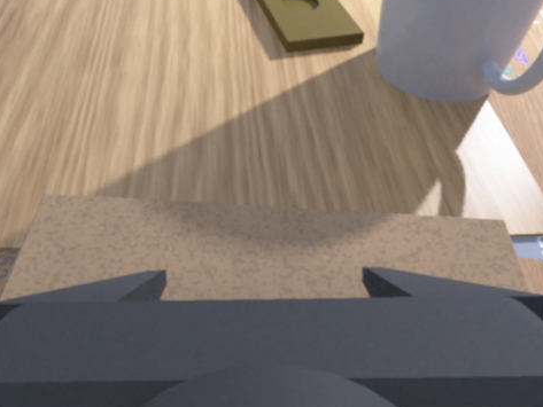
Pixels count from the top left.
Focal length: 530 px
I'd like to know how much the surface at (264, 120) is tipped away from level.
0°
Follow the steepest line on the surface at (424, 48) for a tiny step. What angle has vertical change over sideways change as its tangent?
85°
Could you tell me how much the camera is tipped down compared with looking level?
48°
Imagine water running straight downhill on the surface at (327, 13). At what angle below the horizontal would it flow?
0°
